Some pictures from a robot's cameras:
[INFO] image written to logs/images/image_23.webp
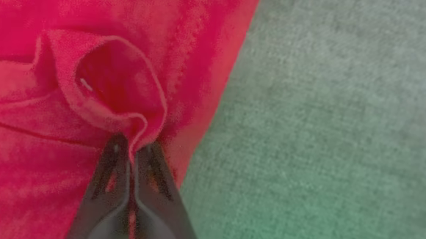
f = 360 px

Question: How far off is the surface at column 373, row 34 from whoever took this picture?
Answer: 10.3 centimeters

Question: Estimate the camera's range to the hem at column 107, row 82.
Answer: 8.6 centimeters

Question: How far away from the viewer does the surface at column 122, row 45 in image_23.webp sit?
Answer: 8.4 centimeters

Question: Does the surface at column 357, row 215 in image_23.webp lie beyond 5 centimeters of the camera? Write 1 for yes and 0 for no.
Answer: 1

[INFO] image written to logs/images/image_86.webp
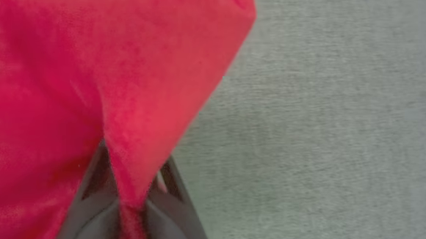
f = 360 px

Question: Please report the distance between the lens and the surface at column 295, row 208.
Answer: 18.0 centimeters

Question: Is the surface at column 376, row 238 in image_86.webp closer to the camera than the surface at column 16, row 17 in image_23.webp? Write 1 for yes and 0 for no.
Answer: 0

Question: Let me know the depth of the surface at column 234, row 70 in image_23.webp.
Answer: 9.8 centimeters

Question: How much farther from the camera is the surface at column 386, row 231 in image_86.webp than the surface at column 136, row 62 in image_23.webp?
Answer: 11.2 centimeters

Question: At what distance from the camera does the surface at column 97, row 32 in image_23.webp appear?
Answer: 8.7 centimeters

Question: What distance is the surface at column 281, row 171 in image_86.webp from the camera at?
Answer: 17.9 centimeters

